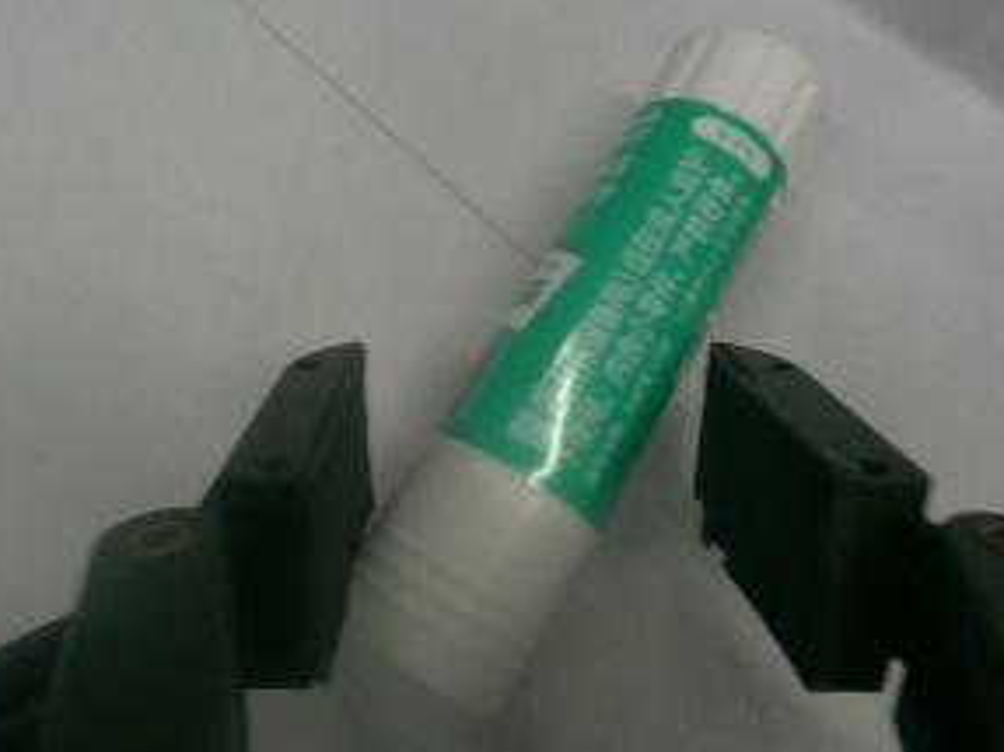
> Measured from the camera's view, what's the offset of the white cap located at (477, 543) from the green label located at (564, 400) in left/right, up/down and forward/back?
10 millimetres left, 16 millimetres down and 3 millimetres back
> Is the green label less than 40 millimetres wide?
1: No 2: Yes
2
